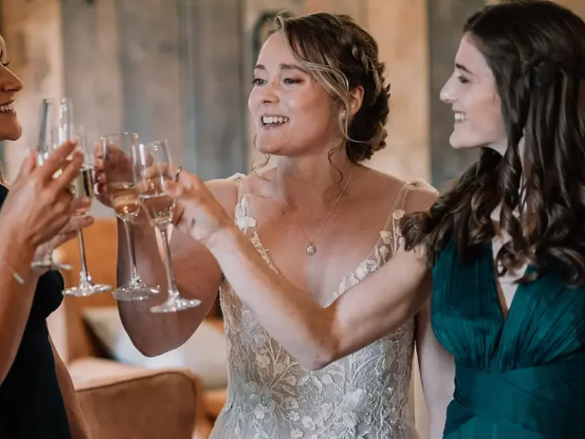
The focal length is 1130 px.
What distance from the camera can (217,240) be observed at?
65.7 inches

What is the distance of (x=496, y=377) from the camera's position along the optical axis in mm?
1632

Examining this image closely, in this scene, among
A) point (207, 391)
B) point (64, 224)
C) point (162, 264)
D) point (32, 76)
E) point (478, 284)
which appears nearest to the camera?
point (64, 224)

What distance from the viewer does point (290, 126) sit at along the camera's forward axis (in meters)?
2.04

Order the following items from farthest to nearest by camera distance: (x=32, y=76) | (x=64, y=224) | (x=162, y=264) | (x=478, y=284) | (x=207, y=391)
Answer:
(x=32, y=76), (x=207, y=391), (x=162, y=264), (x=478, y=284), (x=64, y=224)

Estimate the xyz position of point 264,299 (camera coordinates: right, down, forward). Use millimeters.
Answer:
(-43, 120, 1689)

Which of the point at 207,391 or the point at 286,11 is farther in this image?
the point at 207,391

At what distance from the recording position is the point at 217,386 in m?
3.63

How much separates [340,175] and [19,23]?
8.49 ft

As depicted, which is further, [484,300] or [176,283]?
[176,283]

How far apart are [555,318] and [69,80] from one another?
10.4 feet

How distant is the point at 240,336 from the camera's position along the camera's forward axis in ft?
6.73

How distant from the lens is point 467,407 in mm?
1684

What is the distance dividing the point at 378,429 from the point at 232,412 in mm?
272

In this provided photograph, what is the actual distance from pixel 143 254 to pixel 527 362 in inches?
27.0

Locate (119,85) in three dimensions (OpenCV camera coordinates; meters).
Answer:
(-0.68, -0.53, 4.43)

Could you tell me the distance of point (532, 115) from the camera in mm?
1609

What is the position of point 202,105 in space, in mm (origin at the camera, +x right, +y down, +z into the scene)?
(-355, -452, 4458)

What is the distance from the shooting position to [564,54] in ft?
5.20

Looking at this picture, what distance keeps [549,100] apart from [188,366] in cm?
220

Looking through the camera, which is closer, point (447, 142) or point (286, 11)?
point (286, 11)

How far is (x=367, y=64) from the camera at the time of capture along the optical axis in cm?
210

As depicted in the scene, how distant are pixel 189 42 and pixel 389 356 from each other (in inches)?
105
